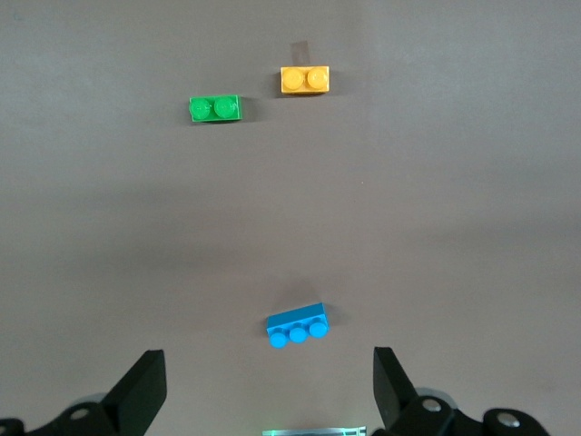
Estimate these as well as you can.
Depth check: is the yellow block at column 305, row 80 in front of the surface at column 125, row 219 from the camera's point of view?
Yes.
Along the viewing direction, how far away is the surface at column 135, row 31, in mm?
470 mm.
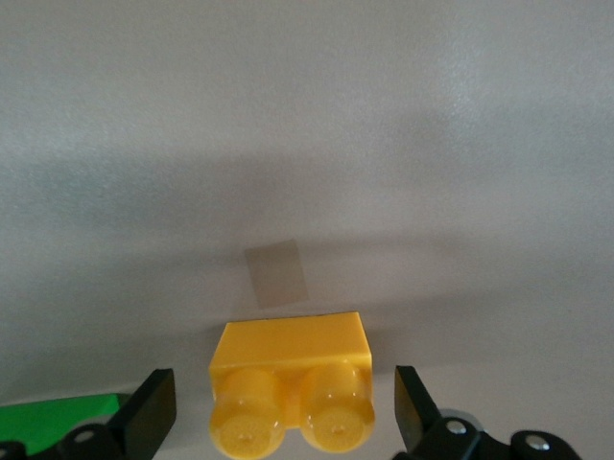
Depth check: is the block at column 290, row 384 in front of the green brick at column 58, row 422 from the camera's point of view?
Yes.
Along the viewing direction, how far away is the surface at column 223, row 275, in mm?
176 mm.
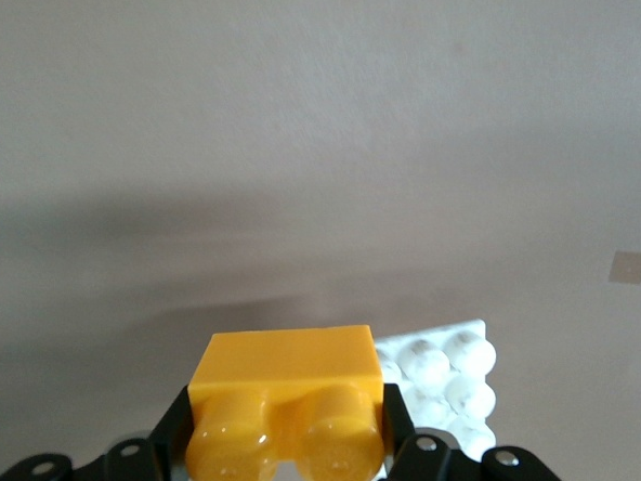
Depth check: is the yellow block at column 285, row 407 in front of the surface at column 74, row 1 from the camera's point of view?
Yes.
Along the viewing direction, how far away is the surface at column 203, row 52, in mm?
217 mm.
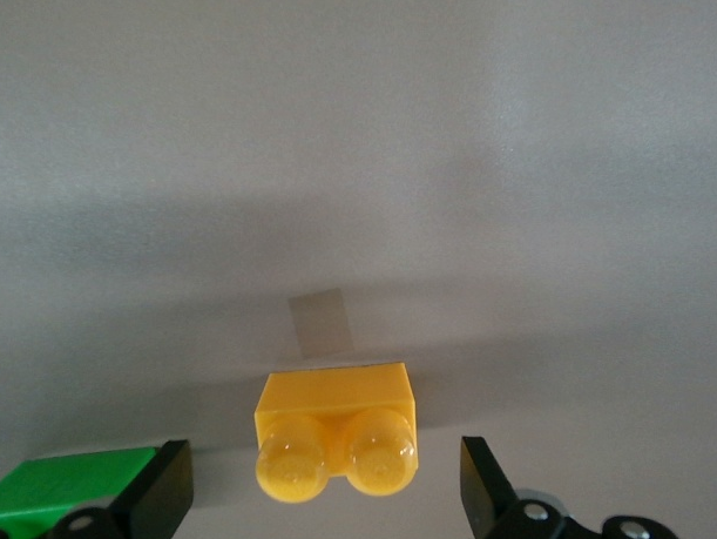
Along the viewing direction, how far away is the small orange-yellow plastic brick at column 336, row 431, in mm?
183 mm.
